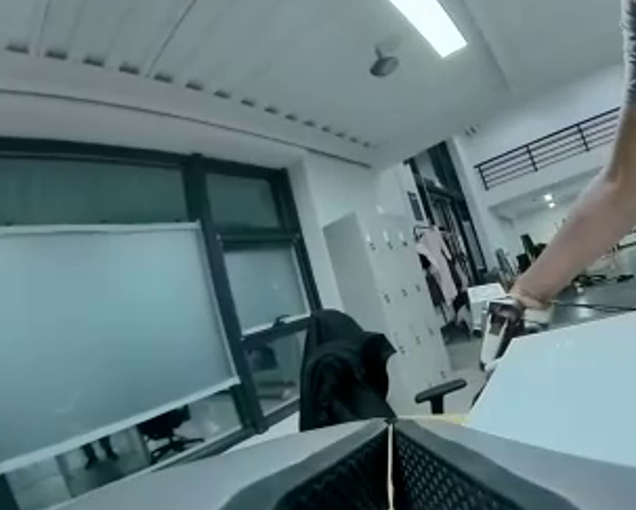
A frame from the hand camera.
Depth of pixel (320, 89) from the viewer? Answer in a sentence.
Pixel (320, 89) sits 8.5 ft from the camera.
Depth of pixel (215, 374) from the viewer? Answer in a sentence.
Pixel (215, 374) sits 7.4 ft from the camera.
Depth of pixel (515, 359) from the viewer? Answer in a sentence.
Pixel (515, 359) sits 1.1 ft from the camera.
